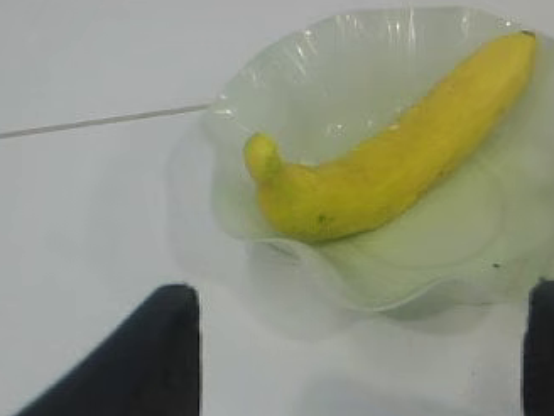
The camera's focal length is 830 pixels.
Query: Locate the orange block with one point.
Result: This photo doesn't show any orange block.
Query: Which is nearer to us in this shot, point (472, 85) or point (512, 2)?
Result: It's point (472, 85).
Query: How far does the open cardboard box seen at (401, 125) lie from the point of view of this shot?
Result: The camera can't see the open cardboard box from here.
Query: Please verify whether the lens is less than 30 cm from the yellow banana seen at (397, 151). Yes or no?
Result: No
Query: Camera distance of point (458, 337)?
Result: Depth: 38 cm.
